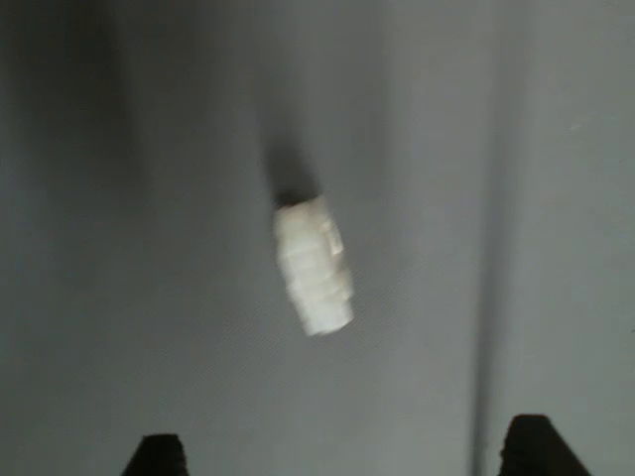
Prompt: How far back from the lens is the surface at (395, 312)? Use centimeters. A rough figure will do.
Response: The range from the camera to the surface at (395, 312) is 18 centimeters.

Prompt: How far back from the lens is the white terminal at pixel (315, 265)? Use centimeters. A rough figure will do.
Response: The range from the camera to the white terminal at pixel (315, 265) is 15 centimeters.

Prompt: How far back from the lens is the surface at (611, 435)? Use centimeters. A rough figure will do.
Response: The range from the camera to the surface at (611, 435) is 21 centimeters.

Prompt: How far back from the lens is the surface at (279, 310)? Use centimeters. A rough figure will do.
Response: The range from the camera to the surface at (279, 310) is 18 centimeters.

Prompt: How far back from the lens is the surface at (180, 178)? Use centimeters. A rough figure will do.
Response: The range from the camera to the surface at (180, 178) is 16 centimeters.

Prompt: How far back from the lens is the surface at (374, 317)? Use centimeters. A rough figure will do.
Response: The range from the camera to the surface at (374, 317) is 18 centimeters.

